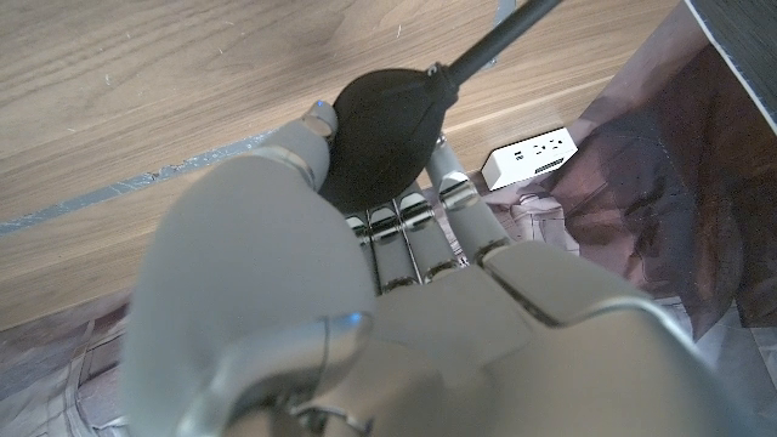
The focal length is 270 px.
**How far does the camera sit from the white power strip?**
47.2 centimetres.

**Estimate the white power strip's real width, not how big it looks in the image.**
6.7 centimetres.

